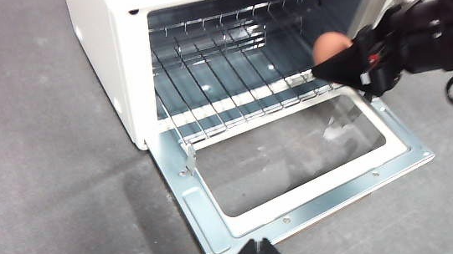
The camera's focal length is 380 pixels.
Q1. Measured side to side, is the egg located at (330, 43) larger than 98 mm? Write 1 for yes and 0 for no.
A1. 0

